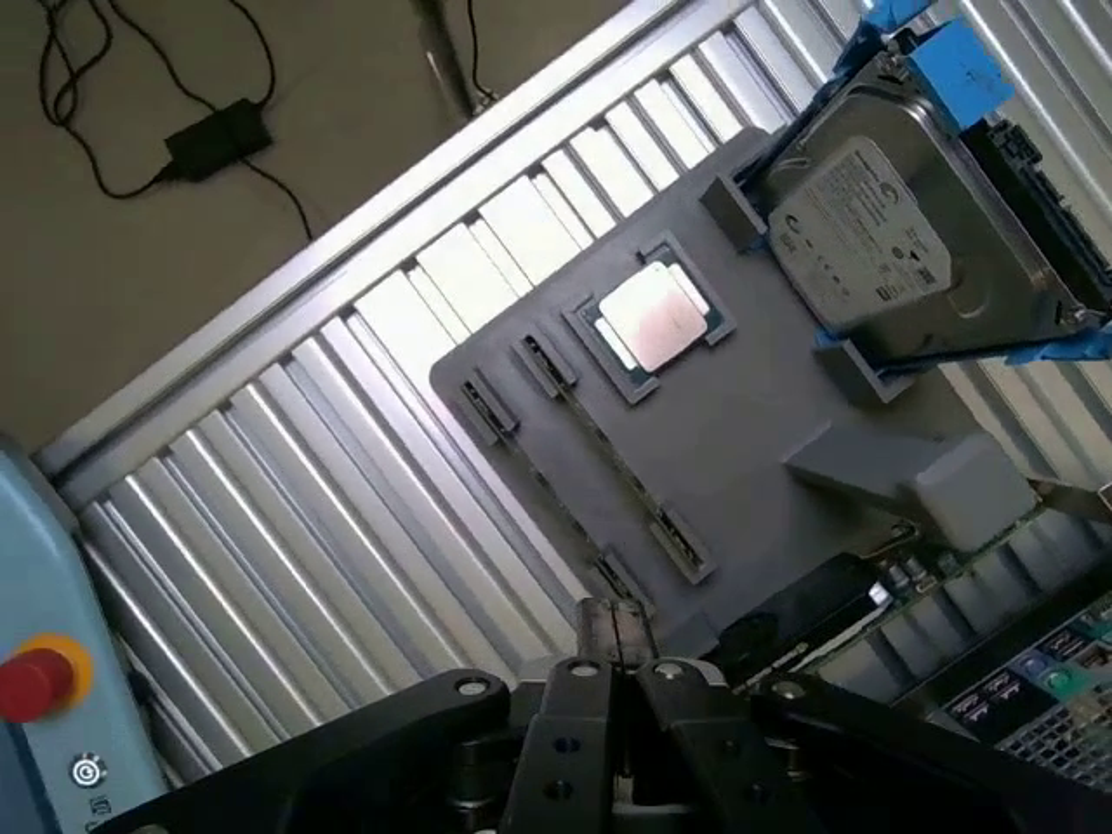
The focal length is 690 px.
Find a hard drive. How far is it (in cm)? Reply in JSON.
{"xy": [909, 252], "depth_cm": 23.4}
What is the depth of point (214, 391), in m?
0.349
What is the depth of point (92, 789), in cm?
31.6
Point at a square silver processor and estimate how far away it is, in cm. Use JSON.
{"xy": [654, 317], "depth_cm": 32.4}
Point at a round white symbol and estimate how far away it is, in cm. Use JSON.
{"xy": [87, 772], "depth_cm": 31.4}
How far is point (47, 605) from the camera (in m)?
0.309
